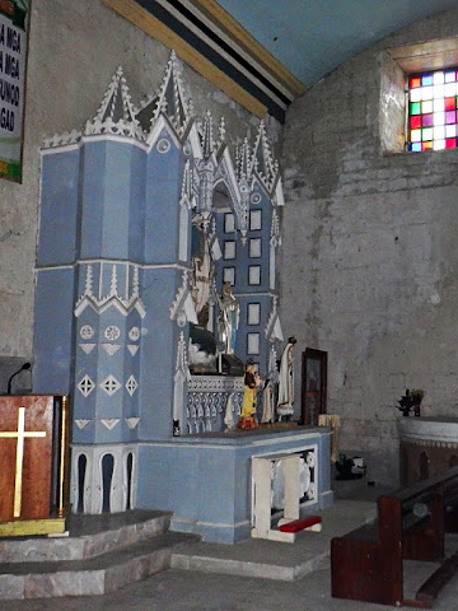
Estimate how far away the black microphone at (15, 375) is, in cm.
617.2
